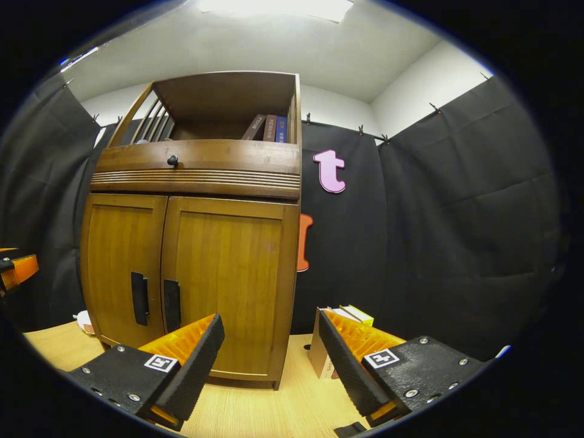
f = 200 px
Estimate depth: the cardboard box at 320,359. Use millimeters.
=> 469 millimeters
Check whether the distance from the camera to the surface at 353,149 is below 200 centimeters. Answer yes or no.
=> yes
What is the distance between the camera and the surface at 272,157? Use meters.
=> 0.421 meters
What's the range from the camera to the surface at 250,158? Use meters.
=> 0.413 meters
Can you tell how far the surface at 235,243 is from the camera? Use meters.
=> 0.383 meters
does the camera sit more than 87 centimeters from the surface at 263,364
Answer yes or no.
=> no
